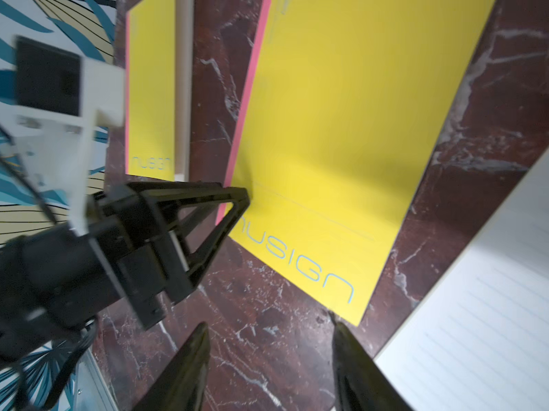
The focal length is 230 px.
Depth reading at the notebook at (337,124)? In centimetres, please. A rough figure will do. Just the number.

16

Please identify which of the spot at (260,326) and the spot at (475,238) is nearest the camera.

spot at (475,238)

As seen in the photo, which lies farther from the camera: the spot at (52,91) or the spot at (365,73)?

spot at (365,73)

